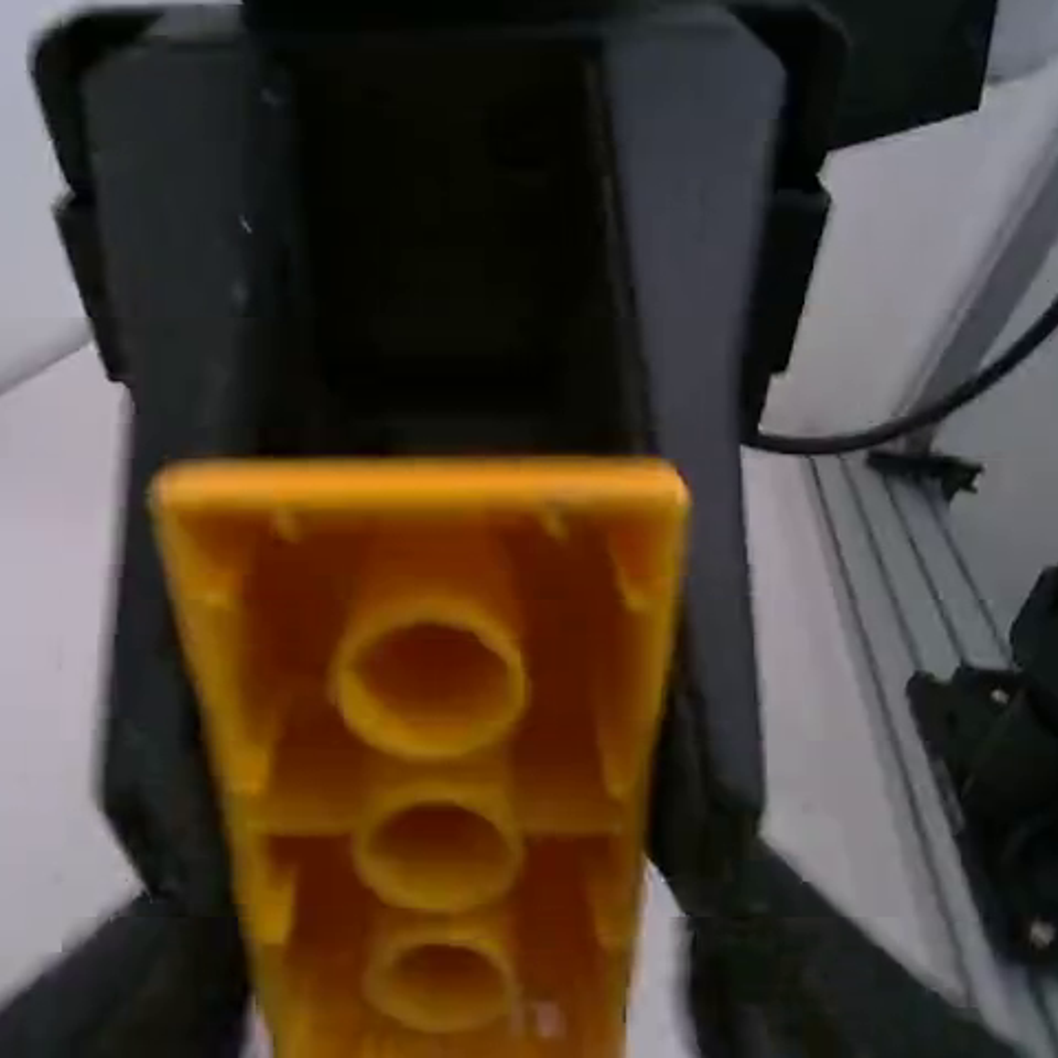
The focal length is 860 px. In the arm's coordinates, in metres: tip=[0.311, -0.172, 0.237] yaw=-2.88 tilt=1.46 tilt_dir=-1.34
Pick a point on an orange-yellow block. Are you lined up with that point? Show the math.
Orange-yellow block: pixel (428, 640)
Spot straight below the gripper: (472, 849)
Error right in the picture ~ -0.011 m
Error up in the picture ~ -0.010 m, after correcting for the viewing angle (in raw pixels, the point is above the landing spot)
Picture right, in the arm's axes = (cos(yaw), sin(yaw)) = (cos(-2.88), sin(-2.88)) = (-0.966, -0.259)
Picture up, in the arm's axes = (-sin(yaw), cos(yaw)) = (0.259, -0.966)
Move = error right * picture right + error up * picture up = -0.011 * (-0.966, -0.259) + (-0.010) * (0.259, -0.966) = (0.008, 0.013) m
Target = tip + move = (0.311, -0.172) + (0.008, 0.013) = (0.319, -0.159) m
Length of the move = sqrt(0.008**2 + 0.013**2) = 0.015 m
Lined up (within 0.02 m)? 0.015 < 0.02, so yes
